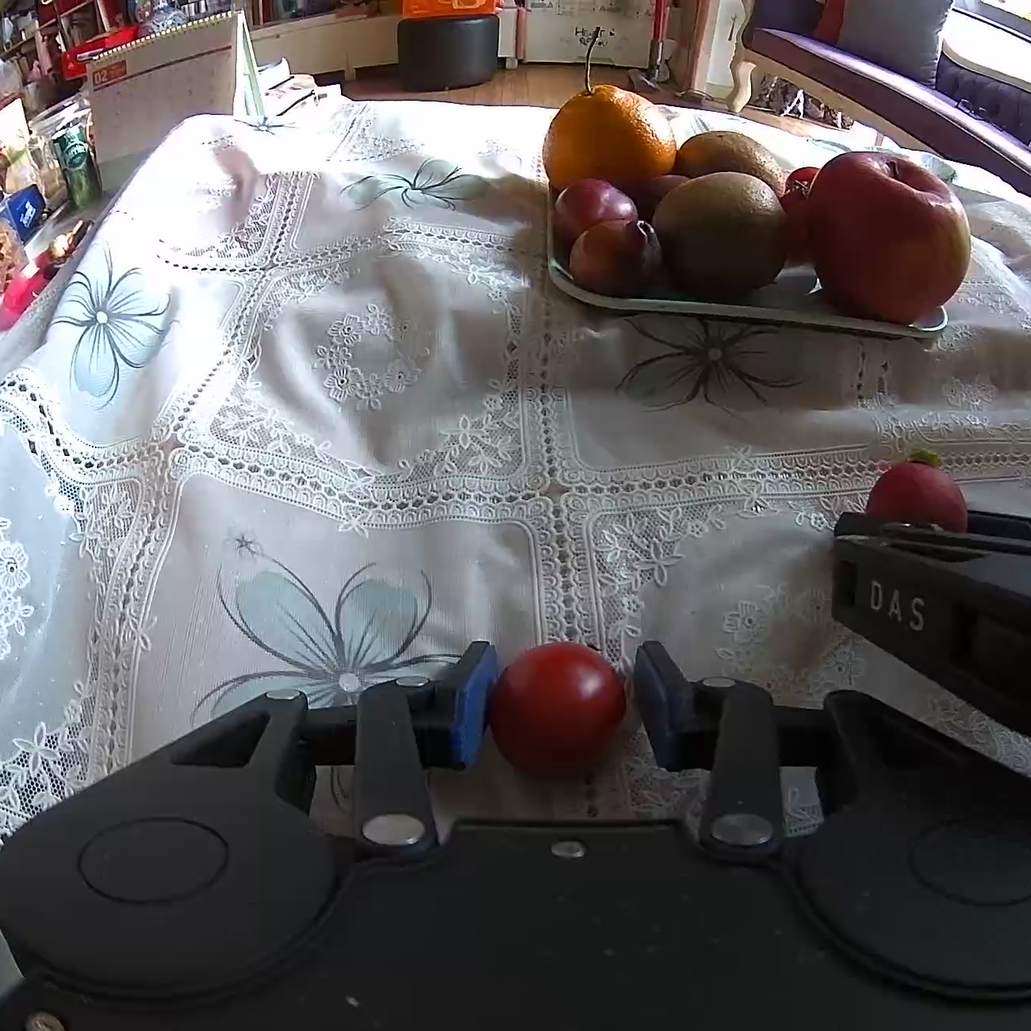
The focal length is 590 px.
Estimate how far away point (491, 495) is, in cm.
19.4
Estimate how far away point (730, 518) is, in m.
0.189
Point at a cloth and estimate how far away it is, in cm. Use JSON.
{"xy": [375, 413], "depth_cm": 20.6}
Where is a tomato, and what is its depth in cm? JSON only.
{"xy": [559, 707], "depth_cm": 12.7}
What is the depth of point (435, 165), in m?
0.282
